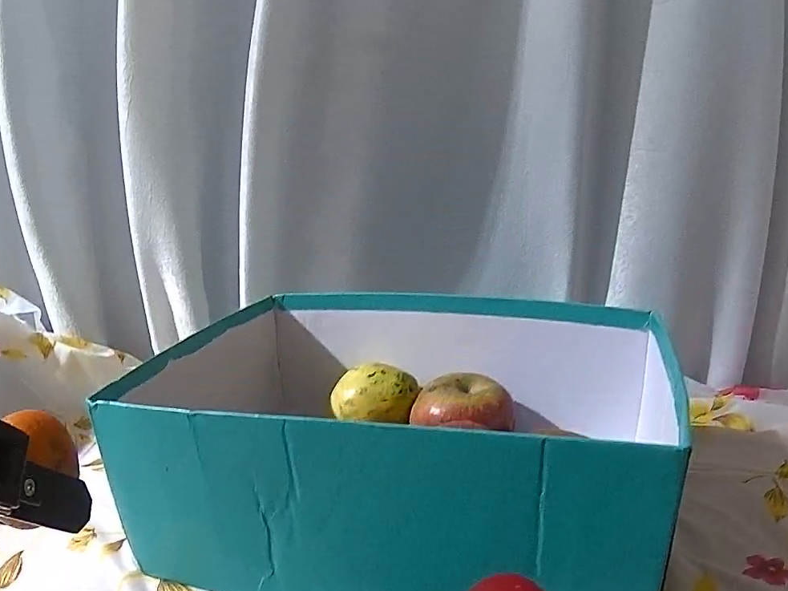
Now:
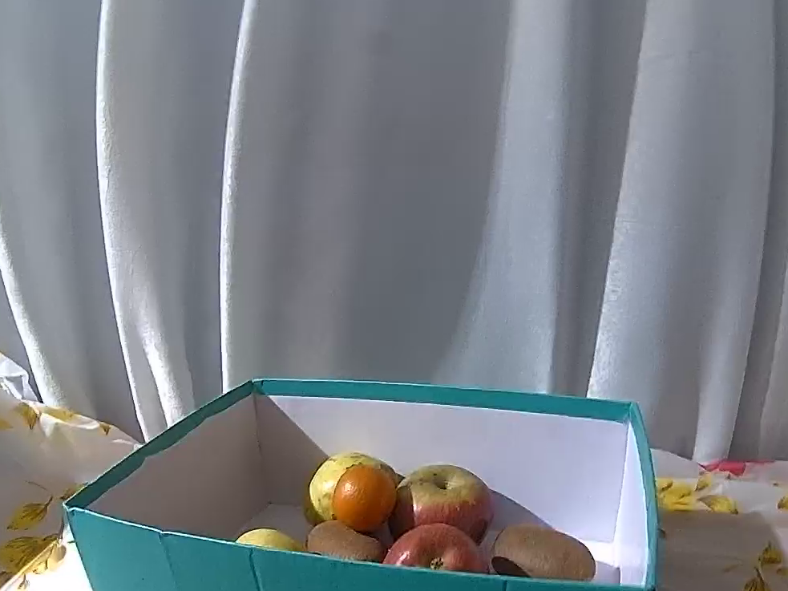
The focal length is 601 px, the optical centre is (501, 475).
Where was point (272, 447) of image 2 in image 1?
[292, 362]
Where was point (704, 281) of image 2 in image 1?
[717, 208]
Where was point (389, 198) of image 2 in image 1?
[408, 124]
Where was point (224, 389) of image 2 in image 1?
[244, 306]
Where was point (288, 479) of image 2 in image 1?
[307, 395]
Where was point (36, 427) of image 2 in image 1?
[50, 356]
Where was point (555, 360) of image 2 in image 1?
[572, 280]
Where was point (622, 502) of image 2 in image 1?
[643, 405]
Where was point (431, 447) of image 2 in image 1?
[454, 357]
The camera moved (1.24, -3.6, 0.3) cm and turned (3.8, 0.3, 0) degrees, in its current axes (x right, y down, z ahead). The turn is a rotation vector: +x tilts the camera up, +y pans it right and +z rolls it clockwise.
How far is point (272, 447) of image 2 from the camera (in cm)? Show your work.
In image 1: (292, 362)
Lens distortion: too large to triangulate
Estimated depth ≈ 44.1 cm
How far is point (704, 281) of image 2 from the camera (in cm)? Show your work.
In image 1: (717, 208)
Lens distortion: too large to triangulate
Estimated depth ≈ 48.5 cm
